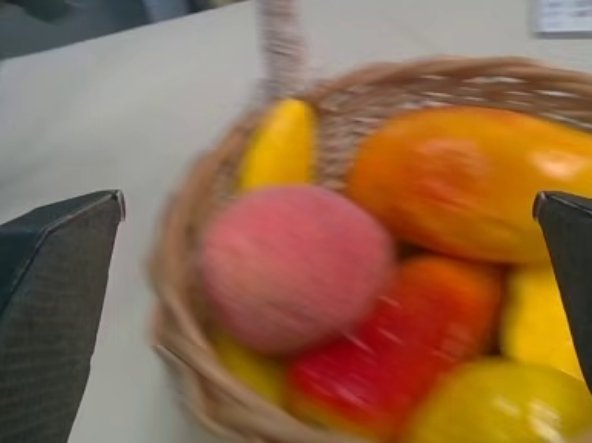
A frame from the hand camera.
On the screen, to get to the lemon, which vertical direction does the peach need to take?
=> down
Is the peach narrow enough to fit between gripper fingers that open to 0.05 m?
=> Nope.
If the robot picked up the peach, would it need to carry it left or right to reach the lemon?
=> right
